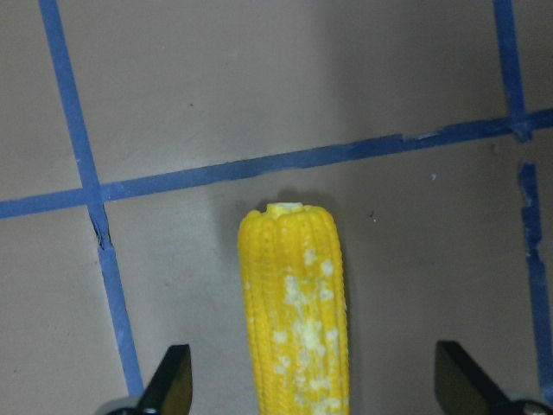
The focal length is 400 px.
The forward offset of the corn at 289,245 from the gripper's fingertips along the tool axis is 2.9 cm.
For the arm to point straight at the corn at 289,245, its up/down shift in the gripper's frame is 3.8 cm up.
